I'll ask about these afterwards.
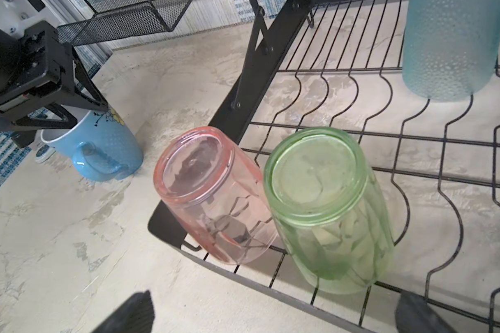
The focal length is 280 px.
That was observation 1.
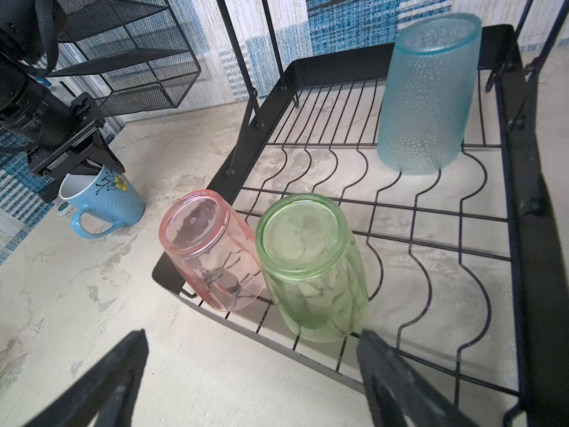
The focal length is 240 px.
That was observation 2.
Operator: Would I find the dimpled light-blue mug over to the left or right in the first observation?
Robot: left
